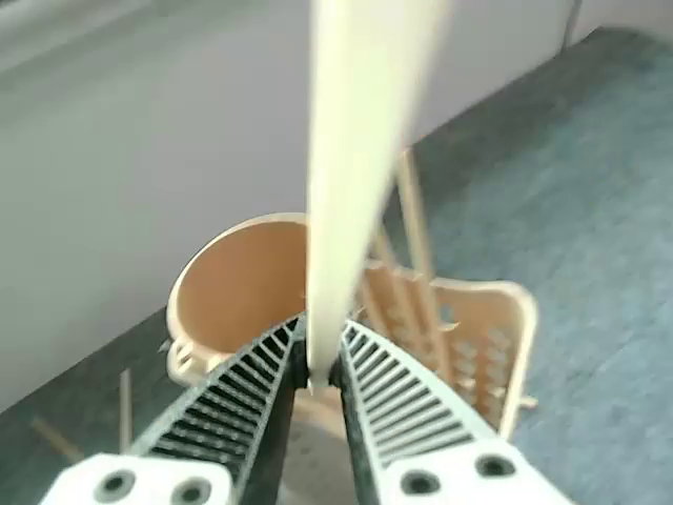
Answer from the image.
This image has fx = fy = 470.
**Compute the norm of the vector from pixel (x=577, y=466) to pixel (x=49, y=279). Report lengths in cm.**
around 40.7 cm

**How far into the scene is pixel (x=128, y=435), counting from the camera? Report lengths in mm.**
around 369 mm

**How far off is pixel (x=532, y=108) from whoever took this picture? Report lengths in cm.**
around 54.5 cm

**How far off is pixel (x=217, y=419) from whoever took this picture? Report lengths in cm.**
around 9.2 cm

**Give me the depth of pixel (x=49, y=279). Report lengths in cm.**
around 39.0 cm

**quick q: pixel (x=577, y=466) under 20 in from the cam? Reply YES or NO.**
YES

